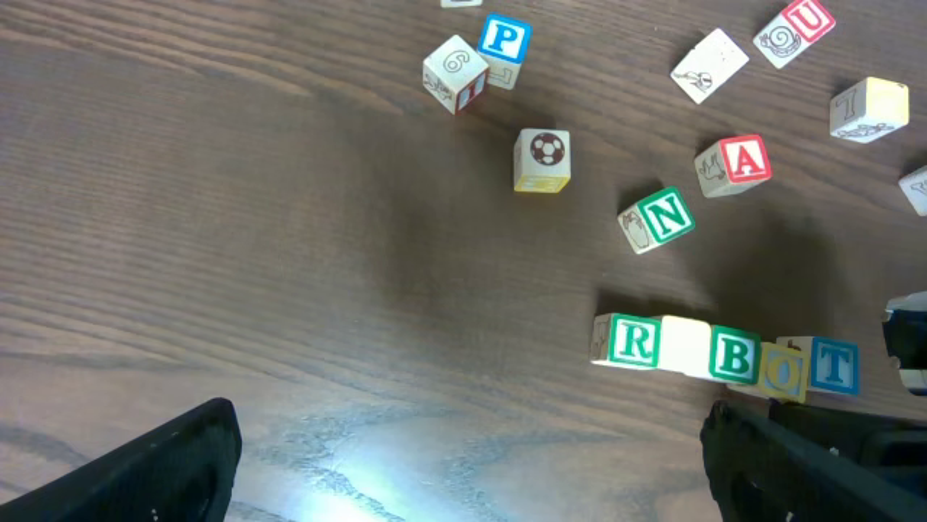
The gap from the gripper tips to the blue-lettered cube at pixel (507, 34) is around 0.269 m.
Ignoring sideways offset, the pale yellow-faced cube at pixel (871, 109) is ahead of the fingertips along the gripper's axis by 0.252 m.
To line the gripper up with the pale yellow-faced cube at pixel (871, 109), it should move 0.269 m right and 0.027 m up.
